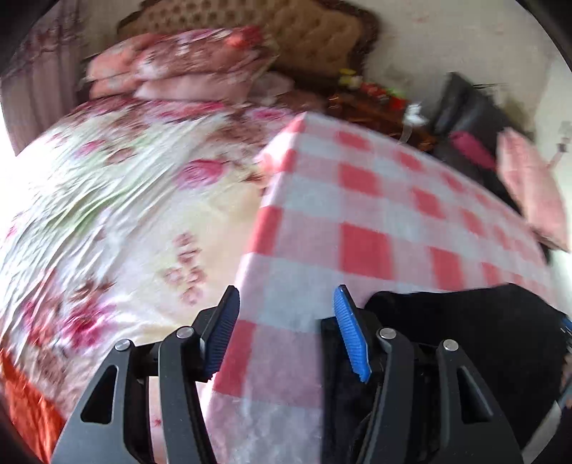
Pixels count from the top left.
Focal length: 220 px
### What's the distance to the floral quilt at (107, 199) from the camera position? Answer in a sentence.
In camera coordinates, the floral quilt at (107, 199) has a depth of 0.427 metres.

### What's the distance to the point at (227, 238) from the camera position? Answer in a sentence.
In camera coordinates, the point at (227, 238) has a depth of 0.430 metres.

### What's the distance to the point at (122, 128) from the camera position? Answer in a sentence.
In camera coordinates, the point at (122, 128) has a depth of 0.645 metres.

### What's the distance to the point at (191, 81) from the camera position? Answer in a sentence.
In camera coordinates, the point at (191, 81) has a depth of 0.751 metres.

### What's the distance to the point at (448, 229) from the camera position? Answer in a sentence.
In camera coordinates, the point at (448, 229) has a depth of 0.247 metres.

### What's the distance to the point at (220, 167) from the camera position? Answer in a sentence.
In camera coordinates, the point at (220, 167) has a depth of 0.554 metres.

